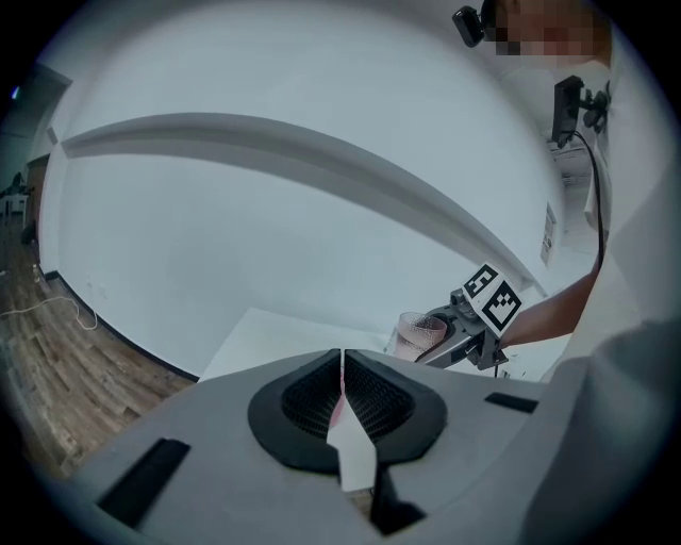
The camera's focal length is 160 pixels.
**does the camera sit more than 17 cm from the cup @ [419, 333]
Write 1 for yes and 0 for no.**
1

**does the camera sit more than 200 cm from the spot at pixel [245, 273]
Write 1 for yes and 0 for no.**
0

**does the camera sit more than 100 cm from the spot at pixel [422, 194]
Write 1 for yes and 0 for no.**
0

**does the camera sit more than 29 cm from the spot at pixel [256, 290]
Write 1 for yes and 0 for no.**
1

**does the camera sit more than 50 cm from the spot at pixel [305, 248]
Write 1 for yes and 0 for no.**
1

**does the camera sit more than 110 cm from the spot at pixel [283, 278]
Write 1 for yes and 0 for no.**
0

